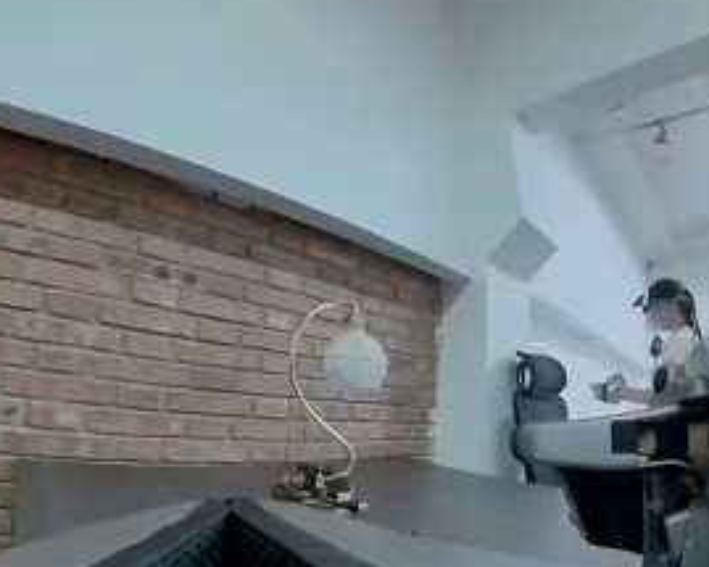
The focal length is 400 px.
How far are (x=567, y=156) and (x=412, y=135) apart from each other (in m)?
2.425

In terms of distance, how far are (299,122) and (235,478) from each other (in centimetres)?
92.6

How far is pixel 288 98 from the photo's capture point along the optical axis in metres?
1.052

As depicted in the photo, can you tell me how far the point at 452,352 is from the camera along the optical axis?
1591 millimetres

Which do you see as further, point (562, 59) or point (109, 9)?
point (562, 59)

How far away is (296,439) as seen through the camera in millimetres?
1065

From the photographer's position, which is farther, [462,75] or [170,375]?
[462,75]

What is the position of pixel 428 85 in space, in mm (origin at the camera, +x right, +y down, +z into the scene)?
(342, -824, 1652)

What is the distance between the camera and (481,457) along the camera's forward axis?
1404mm

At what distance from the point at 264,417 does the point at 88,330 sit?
1.678 feet

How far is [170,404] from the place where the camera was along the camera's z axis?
2.654 ft

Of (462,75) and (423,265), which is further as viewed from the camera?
(462,75)

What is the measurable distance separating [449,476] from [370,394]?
351 millimetres

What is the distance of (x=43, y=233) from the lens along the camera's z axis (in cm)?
65.2

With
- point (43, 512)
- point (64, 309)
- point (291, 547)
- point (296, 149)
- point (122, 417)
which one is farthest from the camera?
point (296, 149)

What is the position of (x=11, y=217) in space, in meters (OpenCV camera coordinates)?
(-0.684, -0.148, 0.605)

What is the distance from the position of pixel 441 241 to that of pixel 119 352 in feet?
3.749

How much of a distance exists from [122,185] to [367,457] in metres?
1.093

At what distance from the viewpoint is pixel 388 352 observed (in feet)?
4.589

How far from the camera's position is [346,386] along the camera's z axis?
0.795 metres

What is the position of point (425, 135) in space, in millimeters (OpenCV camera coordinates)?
(289, -561, 1541)

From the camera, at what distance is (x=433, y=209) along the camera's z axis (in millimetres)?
1483

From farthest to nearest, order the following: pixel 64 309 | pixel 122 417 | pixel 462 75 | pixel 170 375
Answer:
1. pixel 462 75
2. pixel 170 375
3. pixel 122 417
4. pixel 64 309
